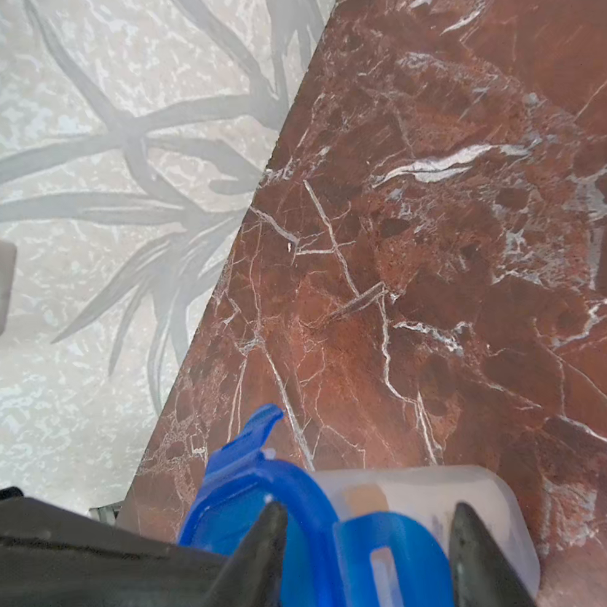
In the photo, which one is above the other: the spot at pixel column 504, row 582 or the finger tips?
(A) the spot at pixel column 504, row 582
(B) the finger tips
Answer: B
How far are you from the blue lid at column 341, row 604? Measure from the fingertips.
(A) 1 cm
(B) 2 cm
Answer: B
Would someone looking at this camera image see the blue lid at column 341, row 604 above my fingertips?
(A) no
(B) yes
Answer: A
